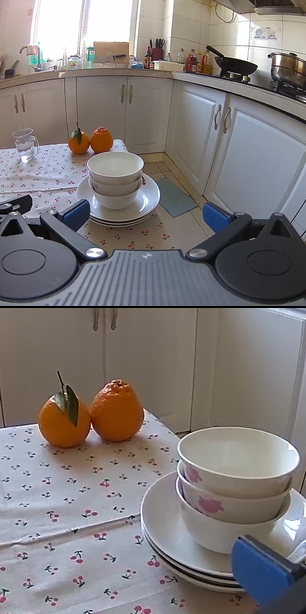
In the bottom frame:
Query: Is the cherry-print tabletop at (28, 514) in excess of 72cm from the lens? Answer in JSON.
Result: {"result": false}
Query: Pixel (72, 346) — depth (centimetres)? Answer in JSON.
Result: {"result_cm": 125.2}
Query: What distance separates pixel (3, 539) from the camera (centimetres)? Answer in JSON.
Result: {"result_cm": 38.6}
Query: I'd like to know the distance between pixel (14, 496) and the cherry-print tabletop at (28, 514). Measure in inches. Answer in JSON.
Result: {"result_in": 1.7}
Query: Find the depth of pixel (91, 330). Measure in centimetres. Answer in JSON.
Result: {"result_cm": 125.6}
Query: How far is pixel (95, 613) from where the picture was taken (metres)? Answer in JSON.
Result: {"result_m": 0.315}
